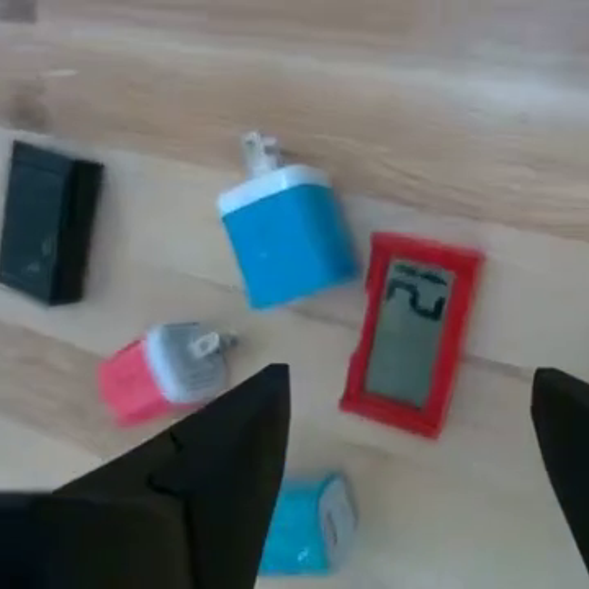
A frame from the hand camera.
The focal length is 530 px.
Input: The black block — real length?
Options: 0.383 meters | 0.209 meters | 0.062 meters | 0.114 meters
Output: 0.062 meters
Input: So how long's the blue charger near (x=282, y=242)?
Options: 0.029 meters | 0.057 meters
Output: 0.057 meters
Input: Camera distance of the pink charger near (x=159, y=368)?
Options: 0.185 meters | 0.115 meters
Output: 0.185 meters
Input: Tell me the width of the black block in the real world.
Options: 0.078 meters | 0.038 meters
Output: 0.038 meters
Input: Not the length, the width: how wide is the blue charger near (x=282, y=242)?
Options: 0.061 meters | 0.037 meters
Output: 0.037 meters
